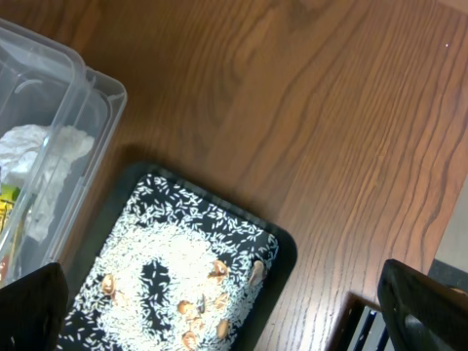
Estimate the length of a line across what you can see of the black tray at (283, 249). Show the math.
Real size ≈ 20.5 cm
Edges: (83, 245), (261, 334)
Size in the image = √((261 − 83)² + (334 − 245)²) = 199 px
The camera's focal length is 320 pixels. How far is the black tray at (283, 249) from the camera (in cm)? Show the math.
Depth = focal length × real size / size in the image = 320 × 20.5 / 199 = 33.0 cm
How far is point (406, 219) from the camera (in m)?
0.34
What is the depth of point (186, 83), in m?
0.35
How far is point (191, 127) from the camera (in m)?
0.35
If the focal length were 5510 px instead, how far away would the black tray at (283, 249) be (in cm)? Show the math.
Depth = focal length × real size / size in the image = 5510 × 20.5 / 199 = 567.6 cm
